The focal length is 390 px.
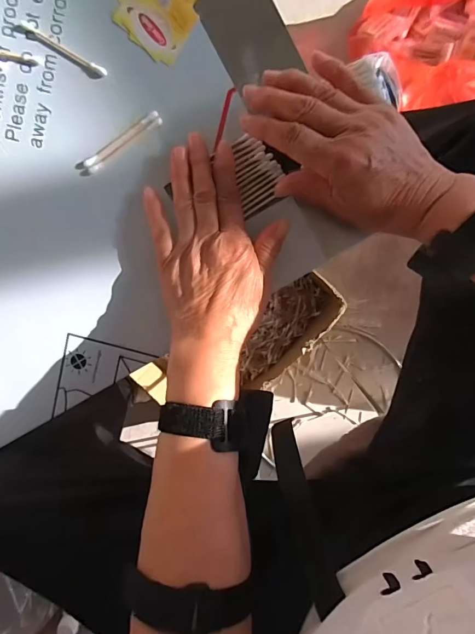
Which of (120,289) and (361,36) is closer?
(120,289)

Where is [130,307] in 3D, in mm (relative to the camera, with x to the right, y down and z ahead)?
(-95, -8, 348)

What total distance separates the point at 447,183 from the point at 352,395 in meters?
0.621

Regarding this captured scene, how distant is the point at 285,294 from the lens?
74.0 centimetres

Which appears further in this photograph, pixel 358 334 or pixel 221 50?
pixel 358 334

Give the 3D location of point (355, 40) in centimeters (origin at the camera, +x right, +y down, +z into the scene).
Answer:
(21.5, -50.4, 71.5)

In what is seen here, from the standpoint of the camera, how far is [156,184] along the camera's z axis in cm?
32.6

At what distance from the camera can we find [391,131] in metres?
0.270

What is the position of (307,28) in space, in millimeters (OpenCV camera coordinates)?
(129, -529, 719)

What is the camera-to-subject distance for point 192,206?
31.3 centimetres

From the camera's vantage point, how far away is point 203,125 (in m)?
0.325

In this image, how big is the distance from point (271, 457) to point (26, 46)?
78.4 cm

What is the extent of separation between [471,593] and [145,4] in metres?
0.418

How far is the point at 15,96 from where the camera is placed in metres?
0.317

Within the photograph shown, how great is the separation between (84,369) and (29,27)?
0.920 feet

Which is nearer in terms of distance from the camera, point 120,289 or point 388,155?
point 388,155

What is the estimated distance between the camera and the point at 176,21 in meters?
0.308

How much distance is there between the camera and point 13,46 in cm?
31.0

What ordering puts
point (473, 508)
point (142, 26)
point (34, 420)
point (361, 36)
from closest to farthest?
point (473, 508) < point (142, 26) < point (34, 420) < point (361, 36)

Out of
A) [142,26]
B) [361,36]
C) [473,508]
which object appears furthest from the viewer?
[361,36]

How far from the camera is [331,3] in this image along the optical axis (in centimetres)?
71.0

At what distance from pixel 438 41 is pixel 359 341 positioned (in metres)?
0.538

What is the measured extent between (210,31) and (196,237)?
0.162 m
